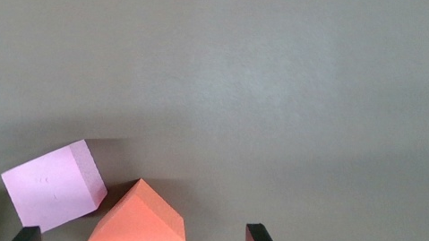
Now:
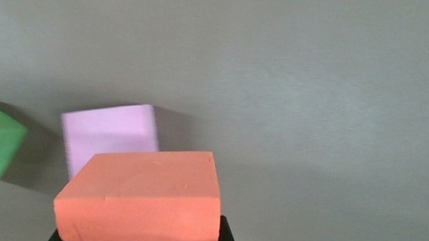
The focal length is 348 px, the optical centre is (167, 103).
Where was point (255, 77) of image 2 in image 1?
[168, 89]
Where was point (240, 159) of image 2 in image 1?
[175, 164]
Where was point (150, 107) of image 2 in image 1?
[82, 142]
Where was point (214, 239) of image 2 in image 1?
moved
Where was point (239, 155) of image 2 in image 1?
[174, 161]
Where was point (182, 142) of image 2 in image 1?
[121, 165]
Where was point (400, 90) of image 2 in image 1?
[292, 66]
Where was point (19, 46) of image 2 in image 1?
out of view
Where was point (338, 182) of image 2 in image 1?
[264, 159]
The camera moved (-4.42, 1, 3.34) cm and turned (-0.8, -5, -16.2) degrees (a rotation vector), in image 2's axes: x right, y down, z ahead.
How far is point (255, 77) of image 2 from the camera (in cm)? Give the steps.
Same point in image 1: (168, 89)
Lens distortion: small
With the camera's turn undone = (168, 89) rotated by (0.8, 5, 16.2) degrees = (203, 89)
Parallax in x = 203 − 255 = -52 px
Pixels from centre = 203 − 167 = 36 px
Depth = (focal length × move right − pixels from centre × move ahead) / parallax = (348 × (-4.42) − 36 × 3.34) / (-52) = (-1538.16 − 120.24) / (-52) = -1658.4 / (-52) = 31.9 cm
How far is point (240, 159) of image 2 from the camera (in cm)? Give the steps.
Same point in image 1: (175, 164)
Lens distortion: small
With the camera's turn undone = (175, 164) rotated by (0.8, 5, 16.2) degrees = (188, 163)
Parallax in x = 188 − 240 = -52 px
Pixels from centre = 188 − 167 = 21 px
Depth = (focal length × move right − pixels from centre × move ahead) / parallax = (348 × (-4.42) − 21 × 3.34) / (-52) = (-1538.16 − 70.14) / (-52) = -1608.3 / (-52) = 30.9 cm
